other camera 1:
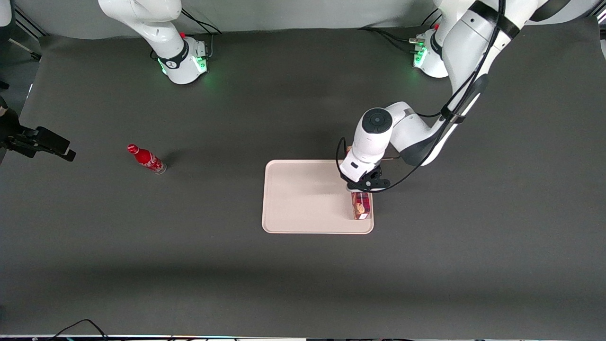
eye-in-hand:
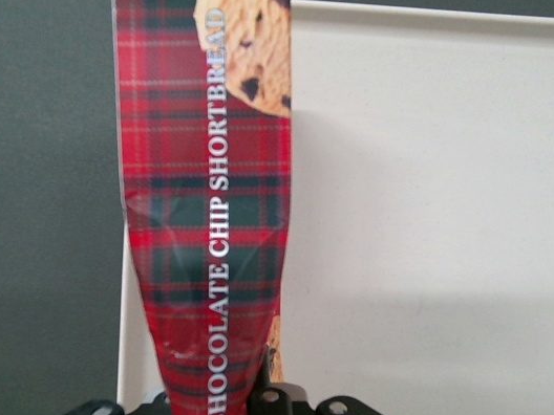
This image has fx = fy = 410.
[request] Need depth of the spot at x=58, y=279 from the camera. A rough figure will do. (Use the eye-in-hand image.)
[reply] 20cm
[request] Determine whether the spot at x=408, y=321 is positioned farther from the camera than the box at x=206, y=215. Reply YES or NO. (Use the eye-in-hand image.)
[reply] YES
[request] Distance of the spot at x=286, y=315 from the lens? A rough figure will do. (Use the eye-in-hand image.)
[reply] 20cm
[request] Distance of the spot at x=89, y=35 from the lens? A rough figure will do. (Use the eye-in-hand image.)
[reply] 20cm
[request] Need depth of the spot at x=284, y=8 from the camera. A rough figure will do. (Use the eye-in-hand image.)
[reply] 8cm
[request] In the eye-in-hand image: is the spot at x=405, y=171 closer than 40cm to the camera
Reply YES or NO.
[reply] YES
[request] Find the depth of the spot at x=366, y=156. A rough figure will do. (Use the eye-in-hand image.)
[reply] 21cm
